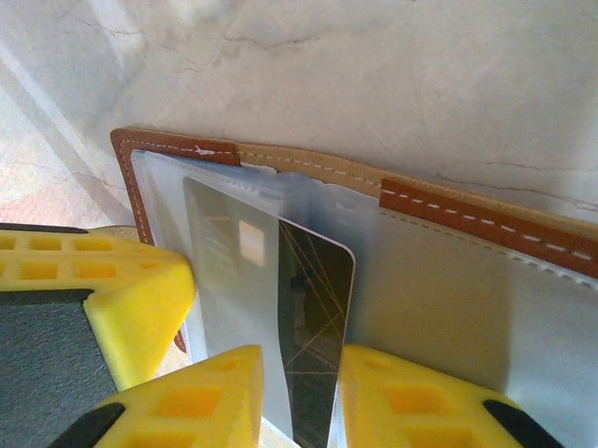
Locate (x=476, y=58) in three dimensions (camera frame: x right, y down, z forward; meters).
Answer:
(0.030, -0.028, 0.060)

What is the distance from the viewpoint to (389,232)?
76mm

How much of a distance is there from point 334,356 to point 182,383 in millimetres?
38

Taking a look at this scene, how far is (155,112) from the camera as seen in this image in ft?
0.370

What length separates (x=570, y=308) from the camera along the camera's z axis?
2.45 inches

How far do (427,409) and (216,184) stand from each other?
7.1 centimetres

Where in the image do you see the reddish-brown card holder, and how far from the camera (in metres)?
(467, 210), 0.067 metres

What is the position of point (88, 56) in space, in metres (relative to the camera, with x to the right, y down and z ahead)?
(-0.068, -0.055, 0.119)

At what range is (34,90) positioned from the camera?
15.0cm

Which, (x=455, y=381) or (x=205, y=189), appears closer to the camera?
(x=455, y=381)

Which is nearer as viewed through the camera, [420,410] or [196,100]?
[420,410]

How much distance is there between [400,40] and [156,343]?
0.095m

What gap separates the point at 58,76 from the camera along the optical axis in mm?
135

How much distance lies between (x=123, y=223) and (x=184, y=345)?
0.201ft

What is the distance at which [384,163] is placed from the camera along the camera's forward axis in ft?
0.254

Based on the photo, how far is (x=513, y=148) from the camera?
63 mm

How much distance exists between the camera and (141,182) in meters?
0.124

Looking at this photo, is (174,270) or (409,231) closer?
(409,231)

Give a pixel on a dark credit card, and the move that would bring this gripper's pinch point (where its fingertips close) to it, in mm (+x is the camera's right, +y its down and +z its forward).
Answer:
(318,308), offset (4, -15, -6)
